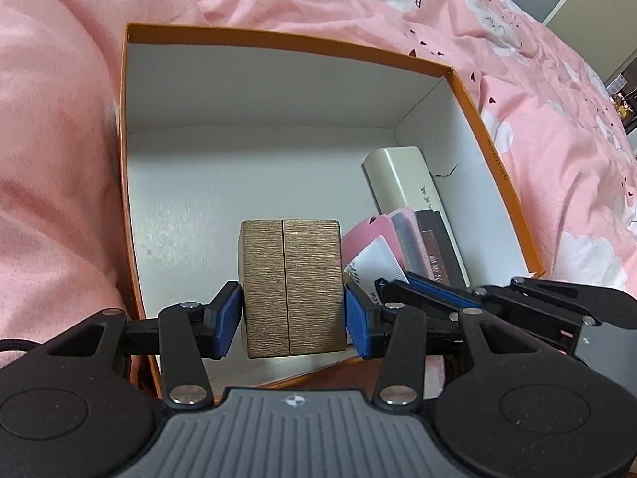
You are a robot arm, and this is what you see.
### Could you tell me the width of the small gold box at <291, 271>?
4.0 cm

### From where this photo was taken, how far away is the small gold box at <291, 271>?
14.3 cm

